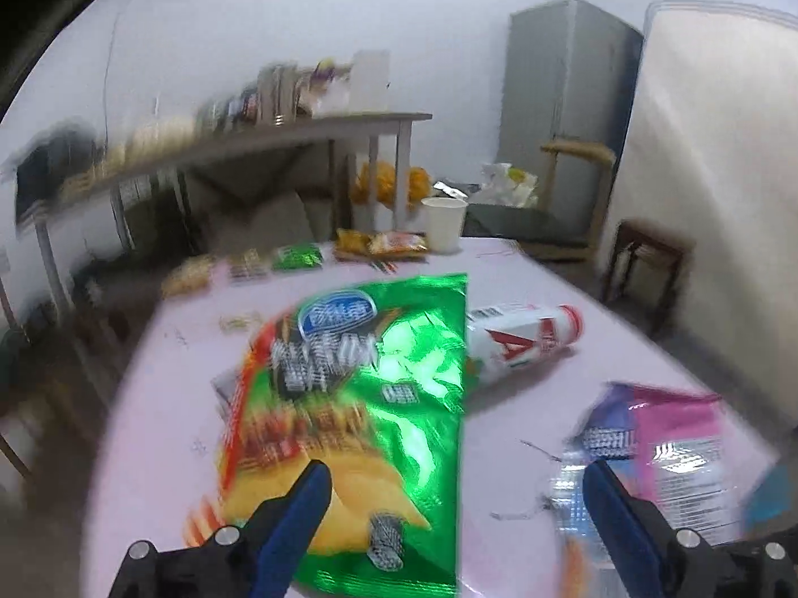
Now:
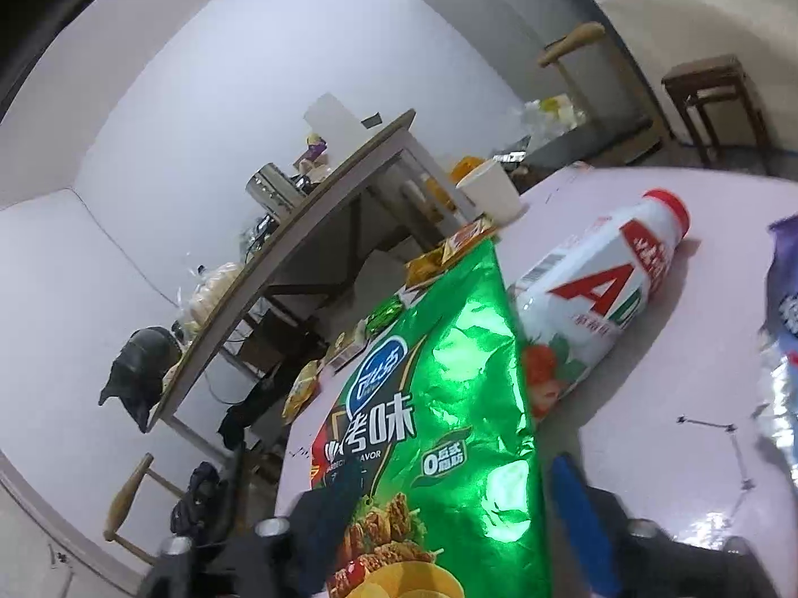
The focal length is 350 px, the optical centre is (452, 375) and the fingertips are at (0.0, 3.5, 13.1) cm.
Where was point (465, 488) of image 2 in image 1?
[414, 418]
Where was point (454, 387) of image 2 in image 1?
[415, 354]
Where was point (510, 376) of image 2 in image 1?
[458, 368]
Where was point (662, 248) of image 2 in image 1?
[557, 344]
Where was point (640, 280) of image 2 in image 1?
[533, 354]
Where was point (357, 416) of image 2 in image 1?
[323, 334]
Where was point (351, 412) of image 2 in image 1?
[303, 327]
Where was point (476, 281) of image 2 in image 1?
[449, 297]
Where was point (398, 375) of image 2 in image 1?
[371, 324]
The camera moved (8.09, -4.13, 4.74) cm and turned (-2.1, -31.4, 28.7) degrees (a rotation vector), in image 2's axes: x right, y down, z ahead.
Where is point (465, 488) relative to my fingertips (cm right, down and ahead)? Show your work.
Match in image 1: (414, 418)
Lens distortion: small
Without the rotation = (414, 418) rotated by (2.1, 31.4, -28.7) degrees = (634, 372)
Disparity in x = 634 − 465 = 169 px
Pixels from centre = 634 − 452 = 182 px
Depth = (focal length × move right − pixels from centre × move ahead) / disparity = (350 × 8.09 − 182 × 4.74) / 169 = (2831.5 − 862.68) / 169 = 1968.82 / 169 = 11.6 cm
Right of the camera = (x − centre x) × depth / focal length = (465 − 452) × 11.6 / 350 = 0.4 cm
Down from the camera = (y − centre y) × depth / focal length = (488 − 375) × 11.6 / 350 = 3.7 cm
From the fingertips = (right, down, depth) − fingertips = (0.4, 3.7, 11.6) − (0.0, 3.5, 13.1) = (0.4, 0.2, -1.5) cm
Between the fingers? yes
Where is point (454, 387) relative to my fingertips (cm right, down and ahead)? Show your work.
Match in image 1: (415, 354)
Lens distortion: small
Without the rotation = (415, 354) rotated by (2.1, 31.4, -28.7) degrees = (599, 310)
Disparity in x = 599 − 454 = 145 px
Pixels from centre = 599 − 452 = 147 px
Depth = (focal length × move right − pixels from centre × move ahead) / disparity = (350 × 8.09 − 147 × 4.74) / 145 = (2831.5 − 696.78) / 145 = 2134.72 / 145 = 14.7 cm
Right of the camera = (x − centre x) × depth / focal length = (454 − 452) × 14.7 / 350 = 0.1 cm
Down from the camera = (y − centre y) × depth / focal length = (387 − 375) × 14.7 / 350 = 0.5 cm
From the fingertips = (right, down, depth) − fingertips = (0.1, 0.5, 14.7) − (0.0, 3.5, 13.1) = (0.1, -3.0, 1.6) cm
Between the fingers? no
